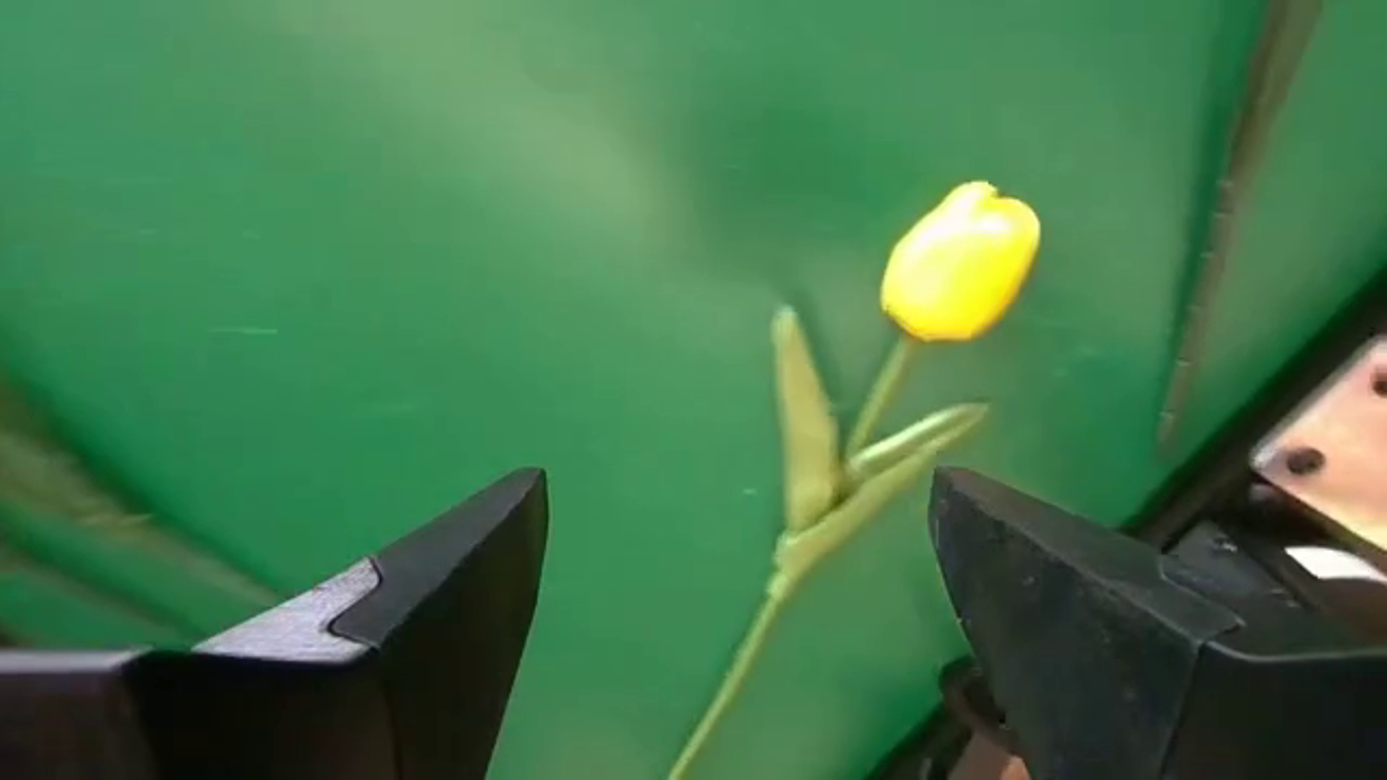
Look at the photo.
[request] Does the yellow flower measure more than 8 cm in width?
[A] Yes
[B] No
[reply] B
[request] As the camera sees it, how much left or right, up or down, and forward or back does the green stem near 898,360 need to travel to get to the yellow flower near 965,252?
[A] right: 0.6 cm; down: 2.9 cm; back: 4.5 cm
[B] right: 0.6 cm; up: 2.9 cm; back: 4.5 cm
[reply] B
